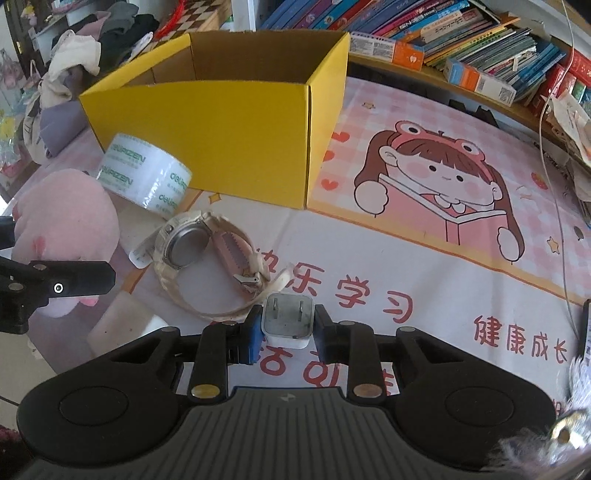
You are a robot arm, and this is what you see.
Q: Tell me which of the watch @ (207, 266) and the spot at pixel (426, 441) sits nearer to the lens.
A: The spot at pixel (426, 441).
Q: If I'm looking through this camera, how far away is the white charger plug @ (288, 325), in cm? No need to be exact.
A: 13 cm.
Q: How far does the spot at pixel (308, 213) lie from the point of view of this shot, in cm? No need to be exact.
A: 25 cm.
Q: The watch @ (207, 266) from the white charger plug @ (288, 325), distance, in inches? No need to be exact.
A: 4 in.
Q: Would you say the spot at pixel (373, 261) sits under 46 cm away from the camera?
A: Yes.
